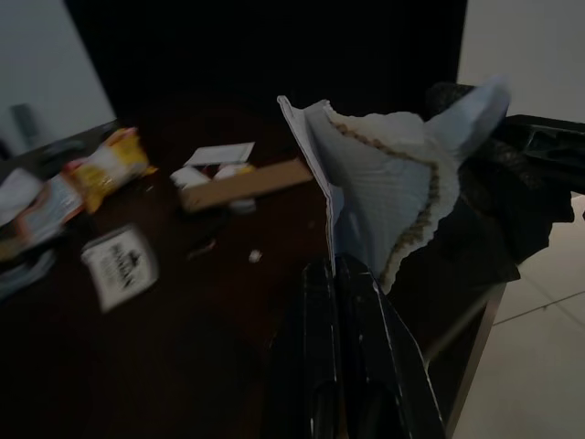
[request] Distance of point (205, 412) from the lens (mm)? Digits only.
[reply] 227
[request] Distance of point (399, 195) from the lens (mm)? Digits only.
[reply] 121
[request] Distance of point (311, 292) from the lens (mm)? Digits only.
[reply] 84
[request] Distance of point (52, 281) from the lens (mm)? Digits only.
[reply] 353
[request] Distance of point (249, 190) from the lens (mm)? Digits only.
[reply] 417
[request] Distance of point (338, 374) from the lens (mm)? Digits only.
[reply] 66
